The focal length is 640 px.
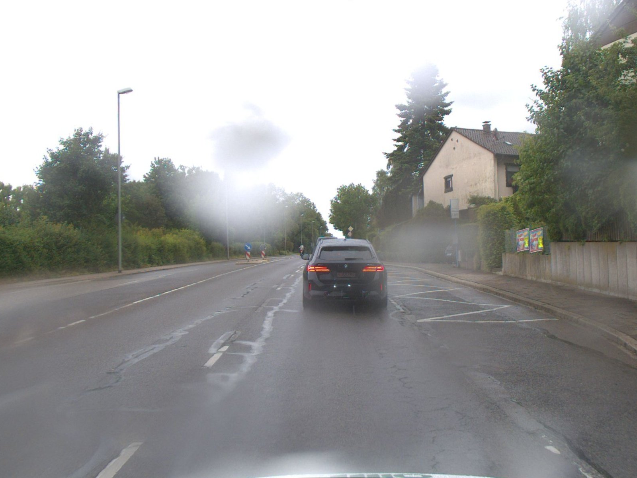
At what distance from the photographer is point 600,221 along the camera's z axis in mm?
14821

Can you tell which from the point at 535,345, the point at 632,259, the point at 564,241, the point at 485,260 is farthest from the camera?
the point at 485,260

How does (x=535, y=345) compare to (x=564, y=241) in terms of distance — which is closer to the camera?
(x=535, y=345)

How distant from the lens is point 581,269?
16976mm

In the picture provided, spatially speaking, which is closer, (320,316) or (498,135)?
(320,316)

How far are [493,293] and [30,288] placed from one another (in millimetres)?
19169

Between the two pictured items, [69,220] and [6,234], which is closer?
[6,234]

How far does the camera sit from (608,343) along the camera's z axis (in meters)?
8.81

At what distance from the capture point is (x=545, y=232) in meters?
20.1

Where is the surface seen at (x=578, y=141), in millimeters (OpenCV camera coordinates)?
(6005, -2156, 14604)

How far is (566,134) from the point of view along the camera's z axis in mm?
15063

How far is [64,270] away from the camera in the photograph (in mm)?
33842

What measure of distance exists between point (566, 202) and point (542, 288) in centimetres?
232

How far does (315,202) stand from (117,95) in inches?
1135

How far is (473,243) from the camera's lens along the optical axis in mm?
29470

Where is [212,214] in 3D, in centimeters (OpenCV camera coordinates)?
(-1171, -256, 7189)

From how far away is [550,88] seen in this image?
1622 cm

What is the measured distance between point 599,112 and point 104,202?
31.3m

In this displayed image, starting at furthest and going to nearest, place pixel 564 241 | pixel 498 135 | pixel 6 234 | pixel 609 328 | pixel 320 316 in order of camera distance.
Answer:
pixel 498 135 > pixel 6 234 > pixel 564 241 > pixel 320 316 > pixel 609 328

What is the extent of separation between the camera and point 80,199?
37.3 m

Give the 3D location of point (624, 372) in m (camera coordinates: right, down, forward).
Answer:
(3.34, 1.39, 6.89)

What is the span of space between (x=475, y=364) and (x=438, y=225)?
35240mm

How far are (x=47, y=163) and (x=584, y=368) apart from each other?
35.8m
